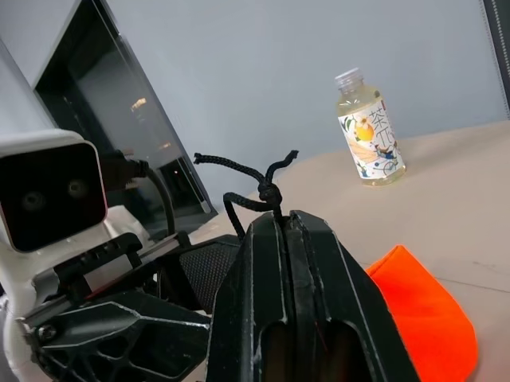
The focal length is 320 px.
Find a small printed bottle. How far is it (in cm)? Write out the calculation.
Position in the image: (363, 119)
Edge pixels: (348, 71), (386, 184)
Span in pixels = sqrt((386 - 348)^2 + (184 - 71)^2) = 119 px
Real span ≈ 17.2 cm
Distance from the camera = focal length * real span / span in pixels = 320 * 17.2 / 119 = 46.3 cm
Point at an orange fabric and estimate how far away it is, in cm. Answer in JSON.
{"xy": [418, 305], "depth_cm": 19.5}
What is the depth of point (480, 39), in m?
0.588
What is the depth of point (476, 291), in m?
0.229
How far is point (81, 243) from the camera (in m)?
0.145
